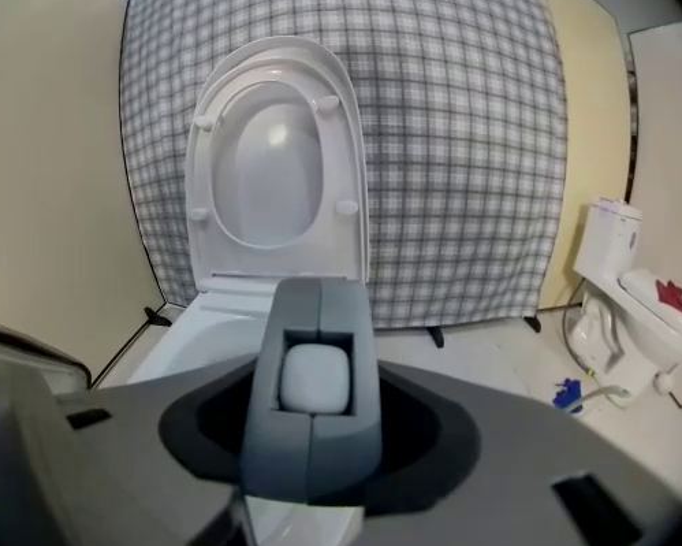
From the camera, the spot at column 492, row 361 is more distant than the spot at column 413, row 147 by 19 cm.
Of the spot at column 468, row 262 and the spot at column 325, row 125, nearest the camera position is the spot at column 325, row 125.
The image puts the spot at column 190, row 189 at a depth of 33 cm.
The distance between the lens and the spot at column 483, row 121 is 49 cm.
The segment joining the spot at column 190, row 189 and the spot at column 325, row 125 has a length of 30 cm.
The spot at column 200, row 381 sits 6 cm from the camera.
